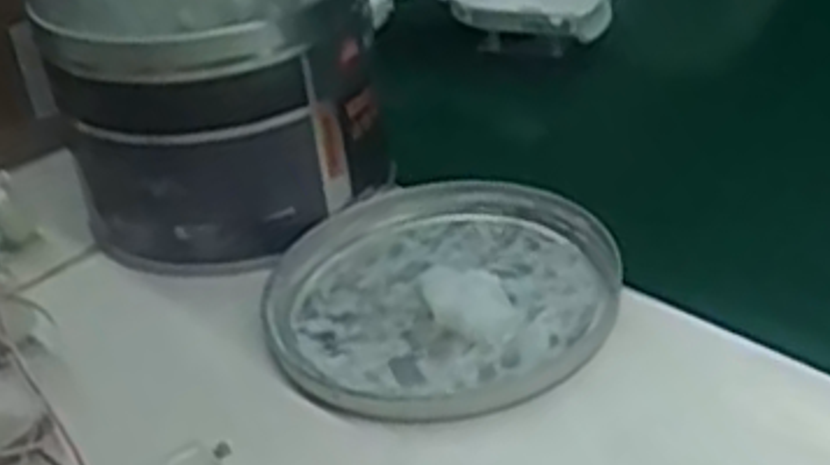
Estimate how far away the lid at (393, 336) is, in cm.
49.7
